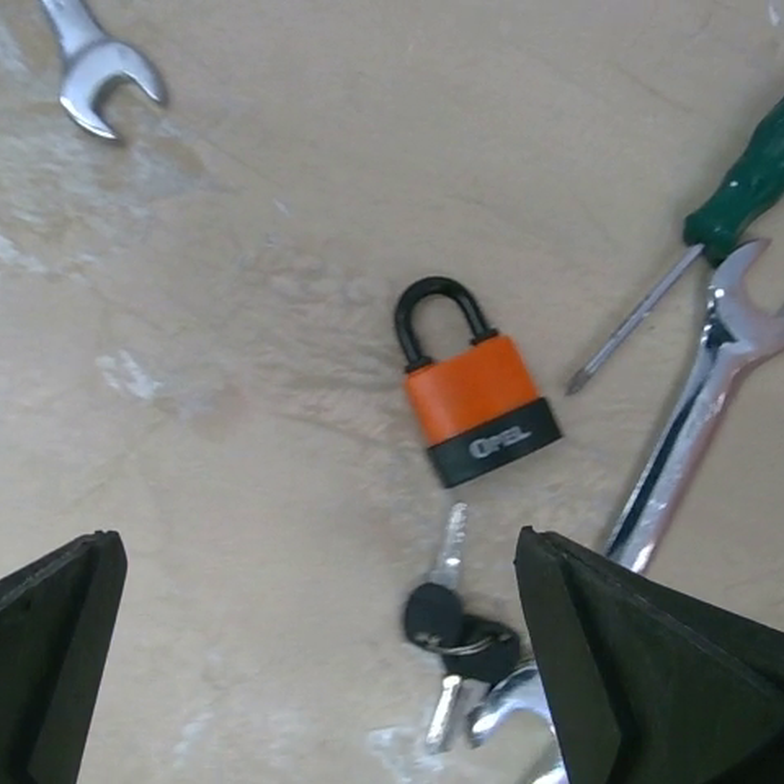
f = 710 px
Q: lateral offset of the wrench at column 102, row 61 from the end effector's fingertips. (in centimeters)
8.1 left
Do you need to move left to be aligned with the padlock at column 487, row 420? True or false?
false
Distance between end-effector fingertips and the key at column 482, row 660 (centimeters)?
13.9
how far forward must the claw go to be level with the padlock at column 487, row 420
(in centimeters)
8.0
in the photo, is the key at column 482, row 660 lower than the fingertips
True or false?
true
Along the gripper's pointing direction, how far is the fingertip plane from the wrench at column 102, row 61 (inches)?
7.3
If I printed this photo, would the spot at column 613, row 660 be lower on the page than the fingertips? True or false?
true
